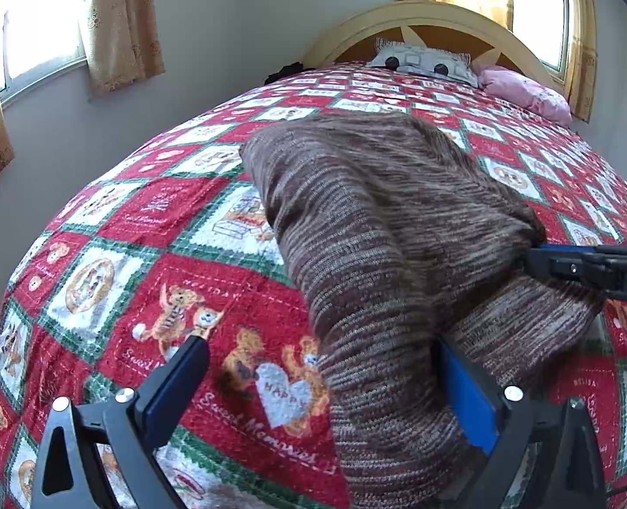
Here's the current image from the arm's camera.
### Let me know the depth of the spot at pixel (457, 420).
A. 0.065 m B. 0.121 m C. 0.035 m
A. 0.065 m

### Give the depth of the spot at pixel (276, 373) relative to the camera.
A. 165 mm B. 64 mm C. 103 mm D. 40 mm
C. 103 mm

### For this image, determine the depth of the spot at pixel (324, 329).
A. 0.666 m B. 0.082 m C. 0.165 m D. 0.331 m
B. 0.082 m

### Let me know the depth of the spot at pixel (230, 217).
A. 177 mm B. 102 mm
A. 177 mm

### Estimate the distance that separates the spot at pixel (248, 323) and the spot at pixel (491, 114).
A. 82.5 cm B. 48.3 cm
A. 82.5 cm

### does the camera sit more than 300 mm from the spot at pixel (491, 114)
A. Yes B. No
A. Yes

